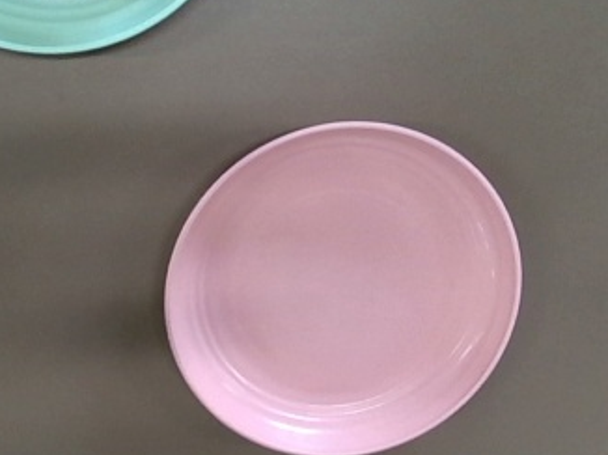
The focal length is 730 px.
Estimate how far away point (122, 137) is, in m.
0.386
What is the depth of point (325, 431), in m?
0.439
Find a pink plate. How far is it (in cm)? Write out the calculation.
Pixel: (345, 271)
Edges: (166, 289), (519, 289)
Span in pixels = 519 - 166 = 353 px
Actual span: about 19.7 cm
Depth = focal length * actual span / span in pixels = 730 * 19.7 / 353 = 40.7 cm
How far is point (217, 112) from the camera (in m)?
0.385
